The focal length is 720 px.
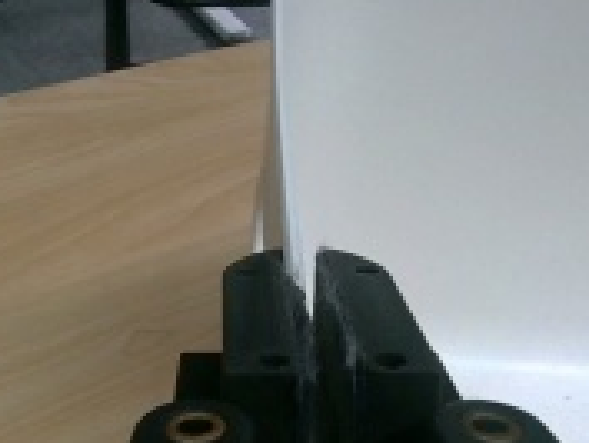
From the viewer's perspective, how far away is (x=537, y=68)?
0.229 meters

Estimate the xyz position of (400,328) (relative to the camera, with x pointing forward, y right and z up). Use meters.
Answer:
(0.086, 0.012, -0.013)

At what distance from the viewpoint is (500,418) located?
7.5cm

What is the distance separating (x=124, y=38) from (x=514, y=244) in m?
0.927

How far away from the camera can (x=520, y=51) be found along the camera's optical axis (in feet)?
0.743

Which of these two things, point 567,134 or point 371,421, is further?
point 567,134

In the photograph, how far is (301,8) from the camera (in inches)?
7.95

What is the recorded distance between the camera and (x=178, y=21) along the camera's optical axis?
177.4 cm

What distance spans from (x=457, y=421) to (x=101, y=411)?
19.6cm

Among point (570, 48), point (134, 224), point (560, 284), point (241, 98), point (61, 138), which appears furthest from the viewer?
point (241, 98)

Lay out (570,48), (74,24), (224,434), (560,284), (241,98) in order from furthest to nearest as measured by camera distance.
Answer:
1. (74,24)
2. (241,98)
3. (560,284)
4. (570,48)
5. (224,434)

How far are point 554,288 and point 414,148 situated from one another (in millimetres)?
77

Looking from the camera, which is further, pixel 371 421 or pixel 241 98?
pixel 241 98

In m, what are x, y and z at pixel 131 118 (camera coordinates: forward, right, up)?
(0.388, -0.088, 0.055)

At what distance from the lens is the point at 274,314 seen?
0.299ft

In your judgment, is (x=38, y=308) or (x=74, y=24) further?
(x=74, y=24)

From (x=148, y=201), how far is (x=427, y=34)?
6.45 inches

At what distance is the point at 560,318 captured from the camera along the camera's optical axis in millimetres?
268

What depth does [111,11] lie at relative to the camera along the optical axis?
1062 mm

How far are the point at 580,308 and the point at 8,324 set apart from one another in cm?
21.3

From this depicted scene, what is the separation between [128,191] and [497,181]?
17.3 centimetres

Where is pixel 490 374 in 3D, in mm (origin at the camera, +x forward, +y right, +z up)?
(265, 71, -56)

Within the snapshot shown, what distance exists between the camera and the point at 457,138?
0.237 metres
